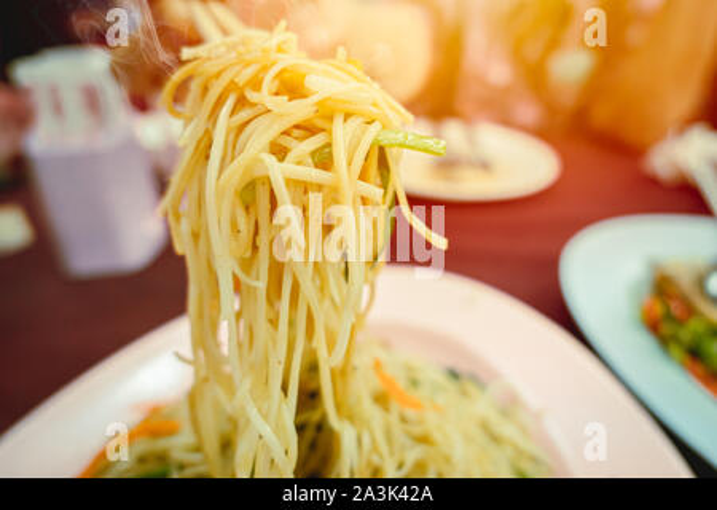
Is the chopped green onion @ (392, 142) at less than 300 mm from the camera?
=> yep
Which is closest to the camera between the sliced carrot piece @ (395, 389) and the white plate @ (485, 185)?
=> the sliced carrot piece
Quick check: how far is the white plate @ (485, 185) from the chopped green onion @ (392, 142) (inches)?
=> 12.5 in
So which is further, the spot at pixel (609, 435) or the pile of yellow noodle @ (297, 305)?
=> the spot at pixel (609, 435)
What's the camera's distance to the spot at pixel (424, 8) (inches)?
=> 22.5 in
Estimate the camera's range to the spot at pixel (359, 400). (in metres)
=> 0.230 m
